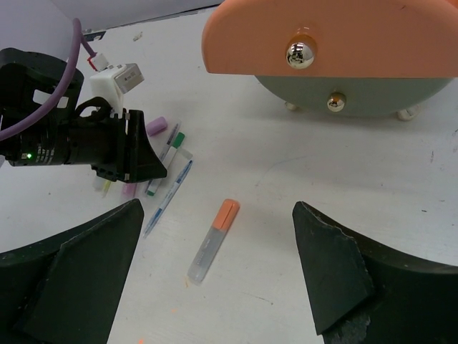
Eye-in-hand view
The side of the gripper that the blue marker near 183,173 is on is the left.
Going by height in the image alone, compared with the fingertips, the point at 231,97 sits higher.
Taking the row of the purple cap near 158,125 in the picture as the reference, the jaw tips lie below it.
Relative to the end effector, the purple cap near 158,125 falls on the left.
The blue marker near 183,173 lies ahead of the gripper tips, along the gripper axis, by 21 cm.
